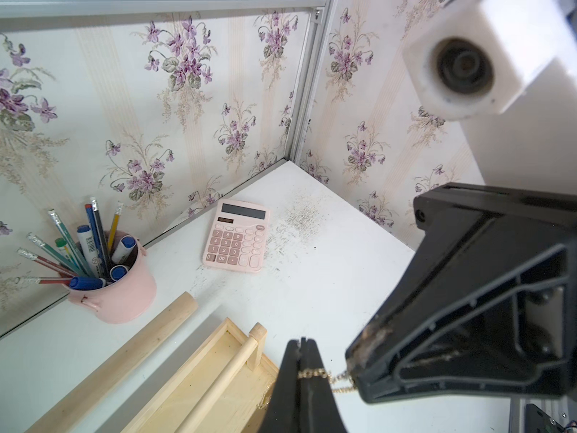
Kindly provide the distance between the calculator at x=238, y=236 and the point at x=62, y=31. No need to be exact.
368 millimeters.

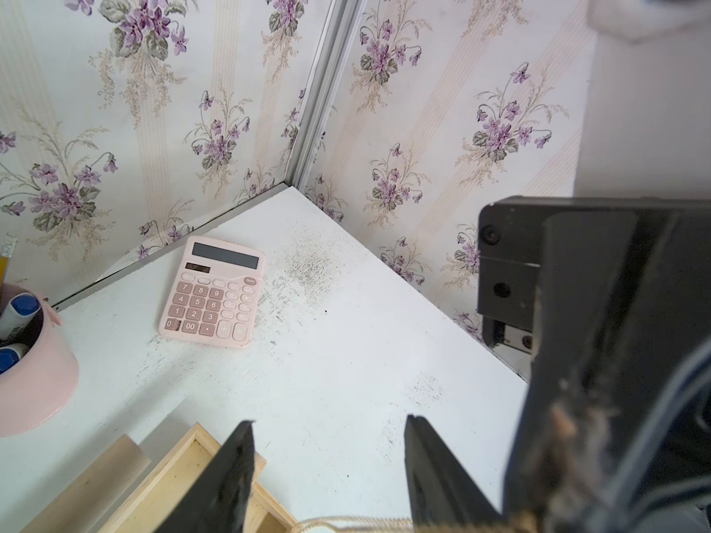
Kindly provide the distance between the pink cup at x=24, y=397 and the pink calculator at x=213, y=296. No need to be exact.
206 millimeters.

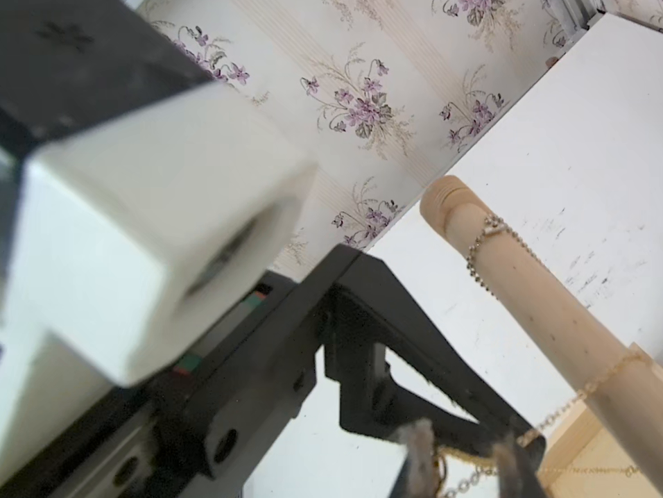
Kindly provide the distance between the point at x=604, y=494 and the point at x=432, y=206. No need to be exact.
257 millimeters.

